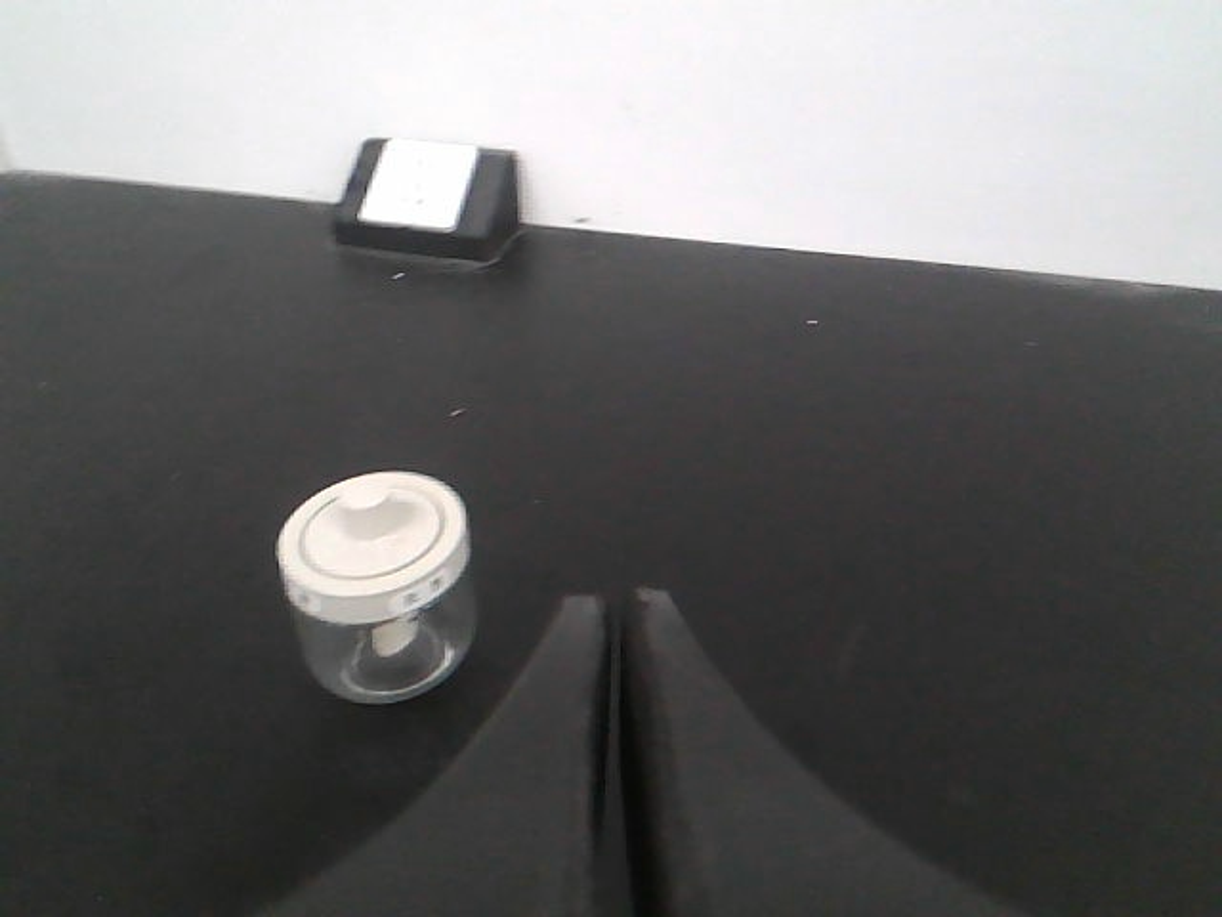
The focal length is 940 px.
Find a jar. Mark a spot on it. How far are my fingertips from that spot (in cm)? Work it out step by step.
Where the fingertips would meet: at (611, 662), depth ≈ 12.0 cm
Jar: at (375, 612), depth ≈ 38.5 cm
Ahead = object depth − fingertip depth = 38.5 − 12.0 = 26.5 cm
Right of the fingertips ≈ -9.6 cm
Down from the fingertips ≈ 4.5 cm
Straight-line distance = √(ahead² + right² + down²) = √(26.5² + (-9.6)² + 4.5²) = 28.5 cm
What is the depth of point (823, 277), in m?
0.778
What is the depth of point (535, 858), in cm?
6.5
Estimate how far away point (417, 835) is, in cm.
6.8
